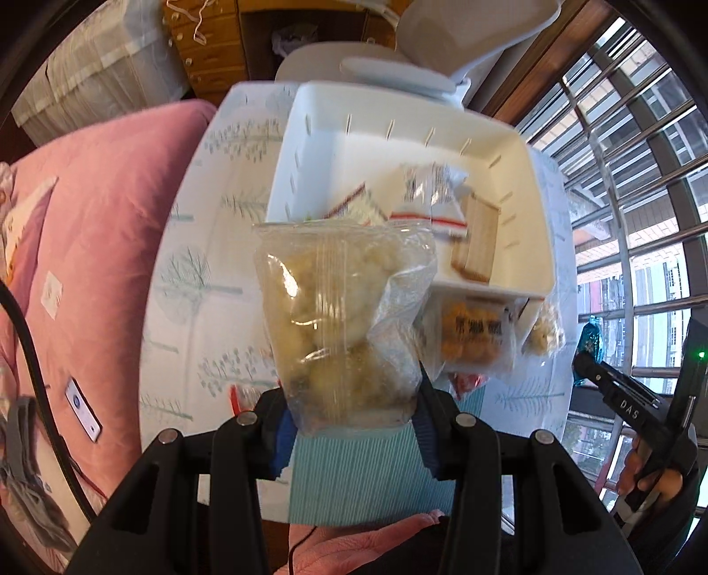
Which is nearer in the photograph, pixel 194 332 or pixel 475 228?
pixel 194 332

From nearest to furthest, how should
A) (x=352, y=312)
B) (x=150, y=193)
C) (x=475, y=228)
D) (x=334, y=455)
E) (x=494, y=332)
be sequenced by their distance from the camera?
1. (x=352, y=312)
2. (x=494, y=332)
3. (x=334, y=455)
4. (x=475, y=228)
5. (x=150, y=193)

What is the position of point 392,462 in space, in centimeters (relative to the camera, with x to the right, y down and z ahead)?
(5.0, 20.2, 29.2)

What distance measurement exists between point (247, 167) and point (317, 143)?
10.3cm

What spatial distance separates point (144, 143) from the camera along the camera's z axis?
425 millimetres

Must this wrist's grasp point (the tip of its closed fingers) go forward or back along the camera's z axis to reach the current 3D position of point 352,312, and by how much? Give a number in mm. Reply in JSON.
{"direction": "back", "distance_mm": 39}

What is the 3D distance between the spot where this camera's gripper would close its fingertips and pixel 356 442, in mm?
209

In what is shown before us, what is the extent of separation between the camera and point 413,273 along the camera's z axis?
96 millimetres

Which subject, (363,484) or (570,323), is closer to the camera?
(363,484)

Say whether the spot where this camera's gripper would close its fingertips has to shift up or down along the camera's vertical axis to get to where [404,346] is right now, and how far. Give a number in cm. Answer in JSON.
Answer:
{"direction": "up", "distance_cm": 1.8}

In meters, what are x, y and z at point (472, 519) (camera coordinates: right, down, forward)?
(0.026, 0.048, 0.041)

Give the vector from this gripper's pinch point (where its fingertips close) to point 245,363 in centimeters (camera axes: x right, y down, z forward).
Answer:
(-12.2, 3.8, 15.9)

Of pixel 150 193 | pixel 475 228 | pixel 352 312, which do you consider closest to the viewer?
pixel 352 312

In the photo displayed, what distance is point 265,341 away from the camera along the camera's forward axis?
0.973 feet

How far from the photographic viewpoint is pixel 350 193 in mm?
331

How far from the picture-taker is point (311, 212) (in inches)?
12.58

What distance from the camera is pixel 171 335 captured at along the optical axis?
0.28 m

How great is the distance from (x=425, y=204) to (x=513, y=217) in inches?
5.83

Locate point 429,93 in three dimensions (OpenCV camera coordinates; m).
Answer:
(0.150, -0.400, 0.402)

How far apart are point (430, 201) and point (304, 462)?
343 millimetres

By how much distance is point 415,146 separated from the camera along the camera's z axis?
355 mm

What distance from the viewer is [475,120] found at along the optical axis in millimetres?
285

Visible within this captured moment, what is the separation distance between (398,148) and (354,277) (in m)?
0.34

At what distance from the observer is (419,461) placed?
29.6 centimetres

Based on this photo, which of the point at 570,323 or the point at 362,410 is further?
the point at 570,323

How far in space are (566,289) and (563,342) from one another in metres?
0.11
